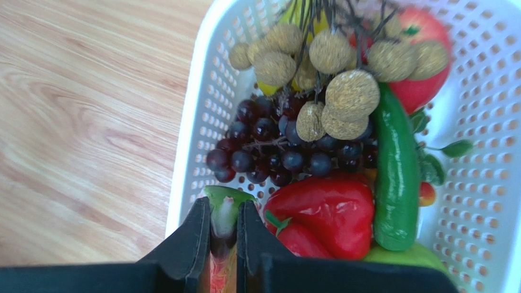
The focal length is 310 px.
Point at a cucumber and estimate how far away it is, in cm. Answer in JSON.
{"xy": [397, 171], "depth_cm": 21.0}
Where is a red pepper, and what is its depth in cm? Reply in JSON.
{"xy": [325, 214], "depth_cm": 23.6}
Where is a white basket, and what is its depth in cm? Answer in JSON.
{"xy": [207, 85], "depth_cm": 24.4}
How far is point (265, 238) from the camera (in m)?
0.094
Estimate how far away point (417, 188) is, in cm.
21.1
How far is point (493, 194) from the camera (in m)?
0.218
